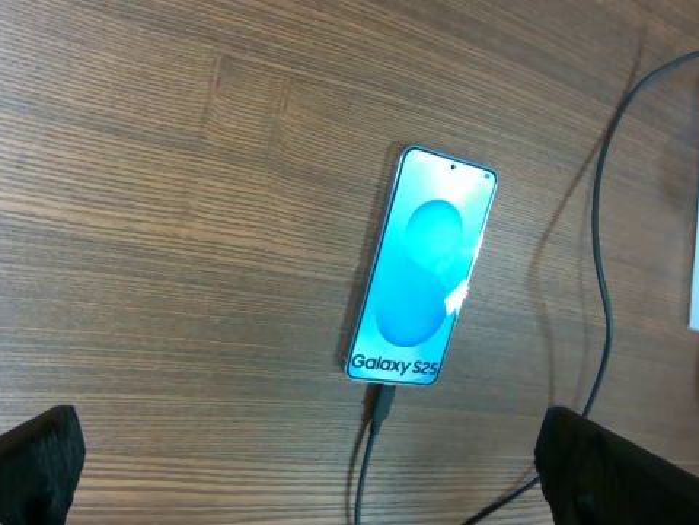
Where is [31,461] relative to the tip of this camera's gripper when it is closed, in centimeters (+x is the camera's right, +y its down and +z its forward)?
(-4.5, -0.1, -2.1)

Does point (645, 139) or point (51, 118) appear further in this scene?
point (645, 139)

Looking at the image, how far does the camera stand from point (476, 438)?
1.185 feet

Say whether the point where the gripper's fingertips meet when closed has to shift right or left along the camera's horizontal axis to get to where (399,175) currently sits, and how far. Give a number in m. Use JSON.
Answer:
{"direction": "right", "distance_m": 0.036}

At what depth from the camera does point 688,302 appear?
1.398ft

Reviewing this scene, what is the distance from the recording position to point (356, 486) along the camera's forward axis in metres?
0.325

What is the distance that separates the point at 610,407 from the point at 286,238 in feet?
1.088

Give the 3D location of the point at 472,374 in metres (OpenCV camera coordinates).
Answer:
(0.087, 0.080, 0.344)

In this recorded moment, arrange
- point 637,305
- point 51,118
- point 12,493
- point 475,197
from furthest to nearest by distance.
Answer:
point 637,305 → point 475,197 → point 51,118 → point 12,493

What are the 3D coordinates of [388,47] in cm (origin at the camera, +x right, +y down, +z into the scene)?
(2.1, -11.9, 26.3)

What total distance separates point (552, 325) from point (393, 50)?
0.760 ft

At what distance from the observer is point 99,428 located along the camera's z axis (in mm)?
244

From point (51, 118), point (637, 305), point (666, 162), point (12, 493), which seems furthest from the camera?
point (637, 305)

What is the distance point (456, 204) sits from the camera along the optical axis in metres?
0.293

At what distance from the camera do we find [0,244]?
20.6 centimetres

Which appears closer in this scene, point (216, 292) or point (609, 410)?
point (216, 292)

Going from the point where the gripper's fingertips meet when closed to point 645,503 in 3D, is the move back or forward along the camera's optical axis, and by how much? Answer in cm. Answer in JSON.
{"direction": "back", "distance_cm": 2.5}

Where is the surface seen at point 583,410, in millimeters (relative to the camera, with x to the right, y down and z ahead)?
(193, 123, 404)

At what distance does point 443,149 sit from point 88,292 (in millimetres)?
215

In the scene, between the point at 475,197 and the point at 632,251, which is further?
the point at 632,251

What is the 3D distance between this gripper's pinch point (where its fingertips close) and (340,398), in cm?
21.4

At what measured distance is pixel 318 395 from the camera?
29.5 centimetres

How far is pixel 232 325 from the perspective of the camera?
0.262 metres

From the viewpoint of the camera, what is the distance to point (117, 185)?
22.2 centimetres

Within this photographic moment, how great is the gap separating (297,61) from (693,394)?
0.472 m

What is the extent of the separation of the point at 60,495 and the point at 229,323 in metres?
0.178
